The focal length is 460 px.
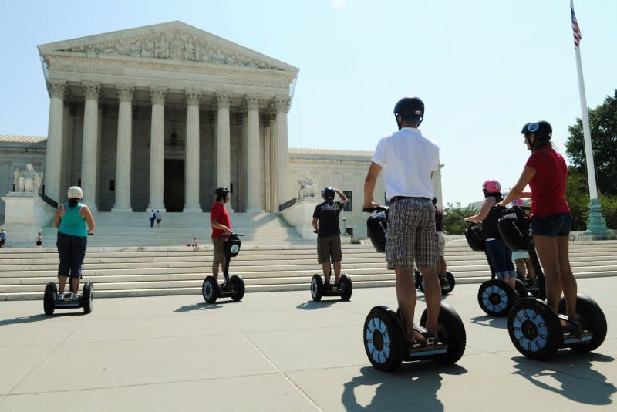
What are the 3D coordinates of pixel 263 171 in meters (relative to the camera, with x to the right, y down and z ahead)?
(-4.42, -3.37, 45.16)

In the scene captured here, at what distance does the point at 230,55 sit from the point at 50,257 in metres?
29.4

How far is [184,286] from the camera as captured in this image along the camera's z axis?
12.6 meters

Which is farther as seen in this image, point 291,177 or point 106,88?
point 291,177

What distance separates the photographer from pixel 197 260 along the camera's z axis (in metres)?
15.8

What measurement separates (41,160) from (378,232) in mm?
47601

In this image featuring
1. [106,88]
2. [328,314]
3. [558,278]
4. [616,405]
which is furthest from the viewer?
[106,88]

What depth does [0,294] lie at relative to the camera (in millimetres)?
10969

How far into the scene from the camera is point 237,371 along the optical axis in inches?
153

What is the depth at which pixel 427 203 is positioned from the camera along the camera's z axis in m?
3.93

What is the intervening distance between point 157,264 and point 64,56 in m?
29.3

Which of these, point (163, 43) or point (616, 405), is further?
point (163, 43)

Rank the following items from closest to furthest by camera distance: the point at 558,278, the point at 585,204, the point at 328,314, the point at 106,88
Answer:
the point at 558,278 < the point at 328,314 < the point at 106,88 < the point at 585,204

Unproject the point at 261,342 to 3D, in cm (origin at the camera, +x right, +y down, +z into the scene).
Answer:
(-52, 153, 518)

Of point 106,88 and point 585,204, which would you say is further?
point 585,204

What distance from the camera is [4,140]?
153 feet

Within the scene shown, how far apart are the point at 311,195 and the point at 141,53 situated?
1945 centimetres

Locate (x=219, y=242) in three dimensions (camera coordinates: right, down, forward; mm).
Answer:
(-1824, 750, 9430)

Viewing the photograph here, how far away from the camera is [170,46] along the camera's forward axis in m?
39.3

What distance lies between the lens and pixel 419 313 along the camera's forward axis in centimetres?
713

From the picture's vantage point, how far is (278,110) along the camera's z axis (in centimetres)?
4106

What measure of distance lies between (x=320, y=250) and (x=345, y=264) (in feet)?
21.0

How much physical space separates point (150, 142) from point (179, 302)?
37.5 m
